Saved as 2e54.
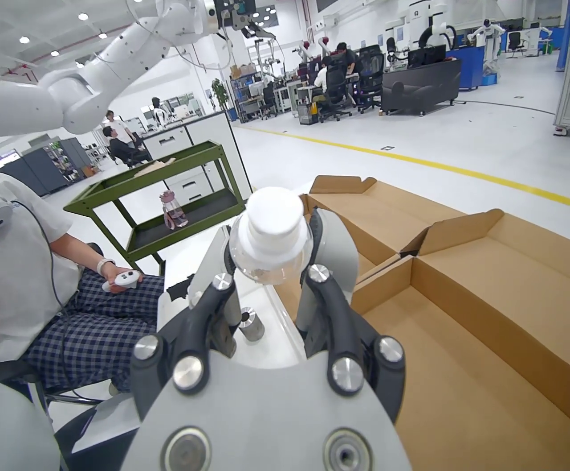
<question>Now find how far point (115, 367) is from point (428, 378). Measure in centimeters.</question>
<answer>Looks like 69.5 cm.</answer>
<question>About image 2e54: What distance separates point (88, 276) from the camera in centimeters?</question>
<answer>Maybe 70.7 cm.</answer>
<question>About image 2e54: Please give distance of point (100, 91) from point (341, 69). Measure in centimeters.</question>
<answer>About 470.3 cm, straight-line.</answer>
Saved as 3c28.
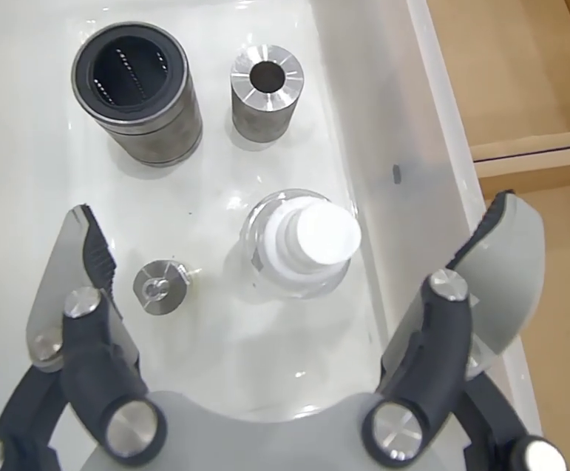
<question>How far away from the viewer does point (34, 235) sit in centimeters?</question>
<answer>I'd estimate 19.9 cm.</answer>
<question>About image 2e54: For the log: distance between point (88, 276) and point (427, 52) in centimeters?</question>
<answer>approx 457.6 cm</answer>
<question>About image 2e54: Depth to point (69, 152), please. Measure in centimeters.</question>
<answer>The depth is 501.9 cm.</answer>
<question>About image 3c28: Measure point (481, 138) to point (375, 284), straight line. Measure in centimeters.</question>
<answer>Estimated: 12.7 cm.</answer>
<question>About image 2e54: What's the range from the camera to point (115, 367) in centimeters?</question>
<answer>Somewhere near 53.5 cm.</answer>
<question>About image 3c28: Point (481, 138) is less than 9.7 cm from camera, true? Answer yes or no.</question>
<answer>no</answer>
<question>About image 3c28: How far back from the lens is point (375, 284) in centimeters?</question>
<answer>Around 22.1 cm.</answer>
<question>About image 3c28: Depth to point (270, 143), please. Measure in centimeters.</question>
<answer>I'd say 22.3 cm.</answer>
